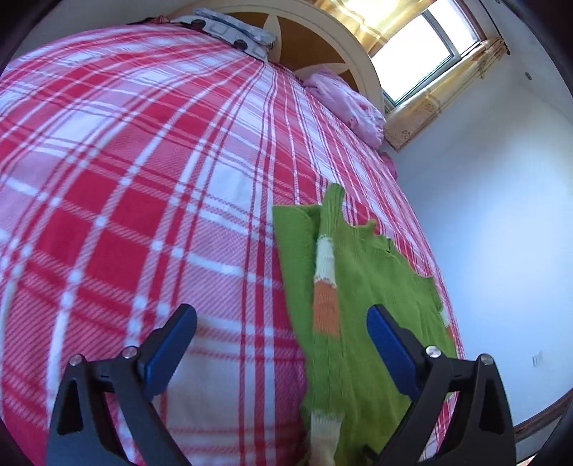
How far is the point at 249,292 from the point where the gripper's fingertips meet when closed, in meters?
0.020

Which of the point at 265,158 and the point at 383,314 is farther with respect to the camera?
the point at 265,158

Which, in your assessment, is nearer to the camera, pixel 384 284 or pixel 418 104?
pixel 384 284

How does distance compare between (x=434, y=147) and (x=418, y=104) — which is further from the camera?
(x=434, y=147)

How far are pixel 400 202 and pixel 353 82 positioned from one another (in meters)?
1.016

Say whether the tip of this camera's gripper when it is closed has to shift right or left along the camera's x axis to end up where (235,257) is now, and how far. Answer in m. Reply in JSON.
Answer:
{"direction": "left", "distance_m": 0.028}

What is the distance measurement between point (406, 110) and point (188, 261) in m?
1.790

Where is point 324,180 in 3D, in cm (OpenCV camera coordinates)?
(6.3, -9.0, 29.3)

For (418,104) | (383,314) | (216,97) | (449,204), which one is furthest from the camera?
(449,204)

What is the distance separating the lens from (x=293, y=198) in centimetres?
22.1

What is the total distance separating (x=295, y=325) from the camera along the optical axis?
13.0 centimetres

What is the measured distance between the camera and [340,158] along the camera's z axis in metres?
0.461

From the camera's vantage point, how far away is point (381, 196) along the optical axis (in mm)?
523

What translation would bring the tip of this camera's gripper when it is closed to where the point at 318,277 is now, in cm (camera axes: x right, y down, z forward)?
(2.4, -1.4, 0.6)

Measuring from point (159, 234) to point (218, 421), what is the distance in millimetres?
105

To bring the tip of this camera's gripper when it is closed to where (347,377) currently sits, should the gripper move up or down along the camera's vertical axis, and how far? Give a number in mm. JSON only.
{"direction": "down", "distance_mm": 44}

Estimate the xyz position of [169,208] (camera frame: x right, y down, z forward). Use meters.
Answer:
(-0.069, -0.023, 0.123)

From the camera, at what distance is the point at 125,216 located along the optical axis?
0.332 feet

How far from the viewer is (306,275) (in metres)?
0.140

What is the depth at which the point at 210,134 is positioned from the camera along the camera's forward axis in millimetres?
186

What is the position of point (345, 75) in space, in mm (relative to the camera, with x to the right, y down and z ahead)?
(432, -1116, 1075)

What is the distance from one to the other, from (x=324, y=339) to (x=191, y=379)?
76mm

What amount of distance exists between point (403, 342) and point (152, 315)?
0.113 meters

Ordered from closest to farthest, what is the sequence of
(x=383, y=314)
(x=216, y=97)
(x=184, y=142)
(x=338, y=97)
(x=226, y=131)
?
(x=383, y=314) < (x=184, y=142) < (x=226, y=131) < (x=216, y=97) < (x=338, y=97)

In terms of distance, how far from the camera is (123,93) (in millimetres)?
140

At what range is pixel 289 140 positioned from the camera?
312mm

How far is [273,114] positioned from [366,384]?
415 millimetres
